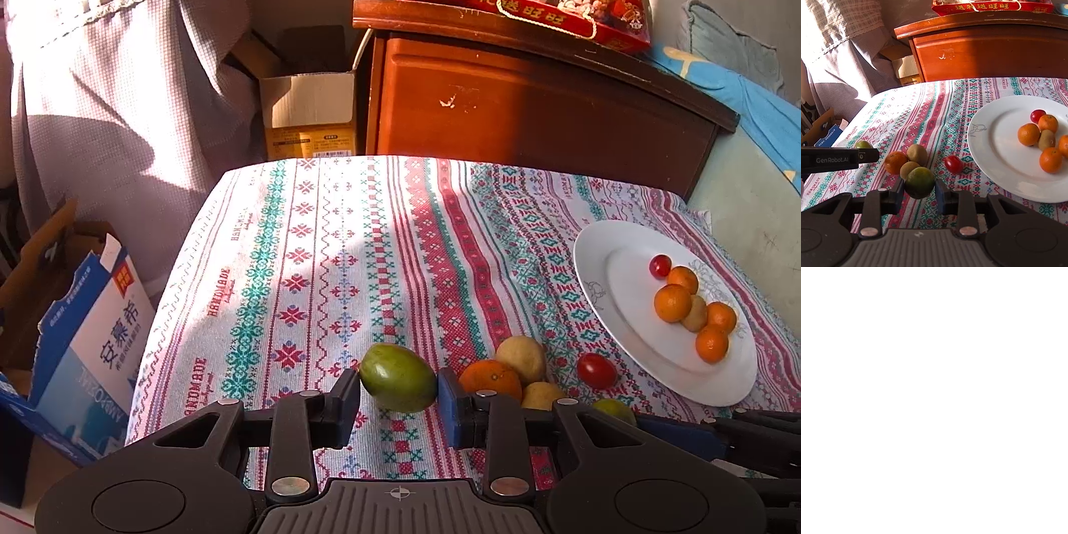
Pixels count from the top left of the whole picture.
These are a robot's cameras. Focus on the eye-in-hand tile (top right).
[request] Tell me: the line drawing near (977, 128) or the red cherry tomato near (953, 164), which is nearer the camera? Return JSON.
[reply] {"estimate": "red cherry tomato"}
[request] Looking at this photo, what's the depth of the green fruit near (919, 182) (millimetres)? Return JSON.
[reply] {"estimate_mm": 132}
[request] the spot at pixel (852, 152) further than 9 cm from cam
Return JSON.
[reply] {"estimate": true}
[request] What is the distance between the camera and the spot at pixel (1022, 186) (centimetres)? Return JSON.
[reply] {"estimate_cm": 15}
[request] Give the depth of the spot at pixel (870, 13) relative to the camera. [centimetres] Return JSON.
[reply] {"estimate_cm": 48}
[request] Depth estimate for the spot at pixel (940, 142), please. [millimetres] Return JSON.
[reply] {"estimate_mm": 247}
